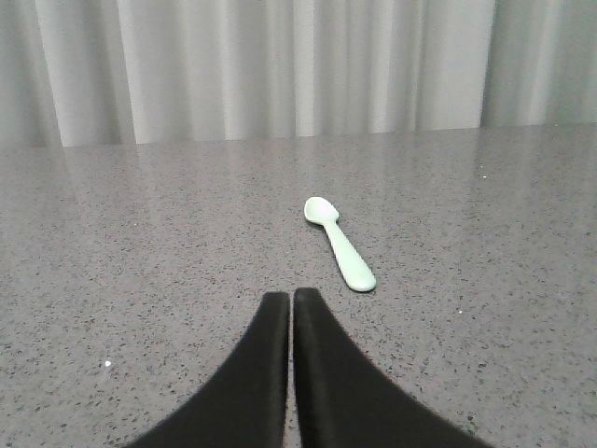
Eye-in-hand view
Could you estimate how far the spoon @ (340, 245) is from the fingertips of the gripper? 273mm.
